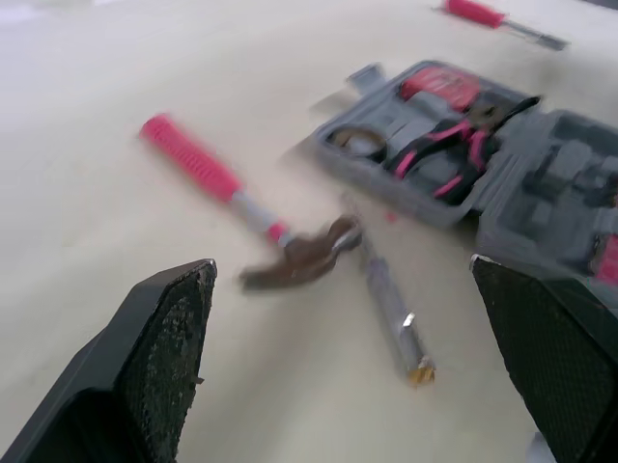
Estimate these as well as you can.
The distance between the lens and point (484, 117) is 31.2 cm.
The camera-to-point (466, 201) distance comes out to 23.5 cm.
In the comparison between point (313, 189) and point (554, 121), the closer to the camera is point (313, 189).
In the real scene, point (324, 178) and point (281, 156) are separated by 4.0 cm, point to point.
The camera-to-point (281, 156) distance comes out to 28.8 cm.
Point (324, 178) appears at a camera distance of 27.3 cm.
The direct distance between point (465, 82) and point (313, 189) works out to 19.7 cm.
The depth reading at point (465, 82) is 35.0 cm.
